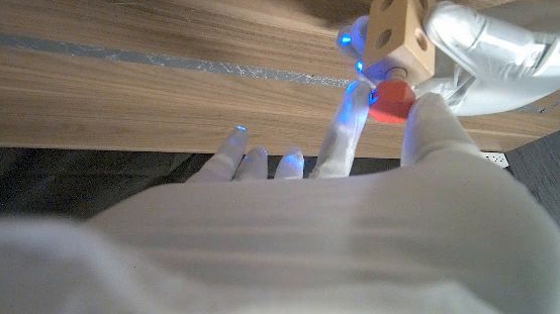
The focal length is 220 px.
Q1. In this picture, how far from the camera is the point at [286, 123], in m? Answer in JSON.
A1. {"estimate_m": 0.462}

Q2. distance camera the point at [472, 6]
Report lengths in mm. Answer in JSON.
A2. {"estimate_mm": 266}

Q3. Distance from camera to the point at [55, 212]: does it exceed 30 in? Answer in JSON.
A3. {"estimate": false}

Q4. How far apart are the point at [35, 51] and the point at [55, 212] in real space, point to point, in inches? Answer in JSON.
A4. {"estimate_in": 11.6}

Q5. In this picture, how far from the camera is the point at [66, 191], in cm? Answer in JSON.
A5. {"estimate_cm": 45.6}

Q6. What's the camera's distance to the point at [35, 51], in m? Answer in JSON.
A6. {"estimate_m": 0.284}

